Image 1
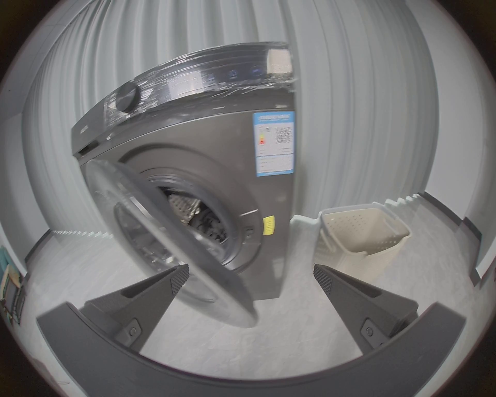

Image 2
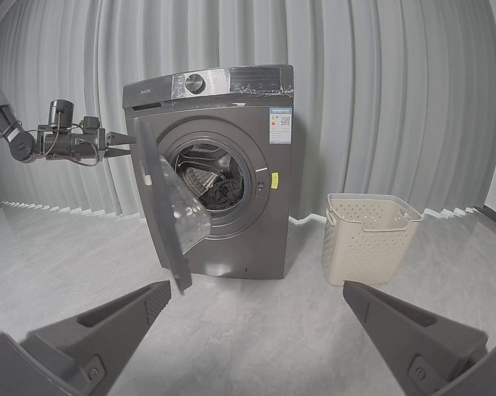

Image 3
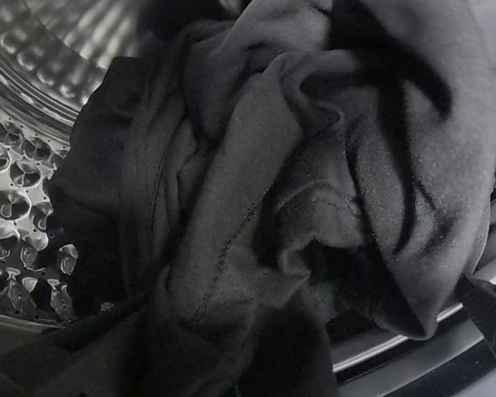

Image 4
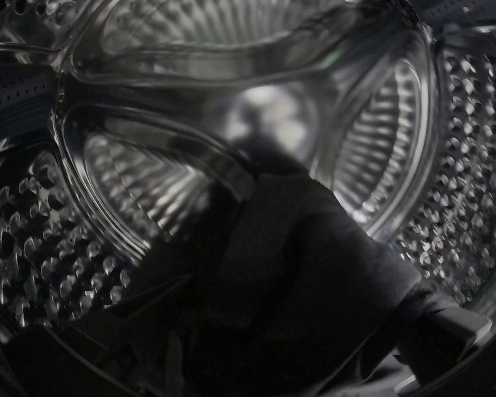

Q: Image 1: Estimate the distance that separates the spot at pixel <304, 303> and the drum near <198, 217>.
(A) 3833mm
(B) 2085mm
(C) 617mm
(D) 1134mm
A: C
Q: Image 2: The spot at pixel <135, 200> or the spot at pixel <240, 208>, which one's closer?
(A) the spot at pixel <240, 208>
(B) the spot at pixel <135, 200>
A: A
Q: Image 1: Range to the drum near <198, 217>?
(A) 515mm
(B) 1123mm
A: A
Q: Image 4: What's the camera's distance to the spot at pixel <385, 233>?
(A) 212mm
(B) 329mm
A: A
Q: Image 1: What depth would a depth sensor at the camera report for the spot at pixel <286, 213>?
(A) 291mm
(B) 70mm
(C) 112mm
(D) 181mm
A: A
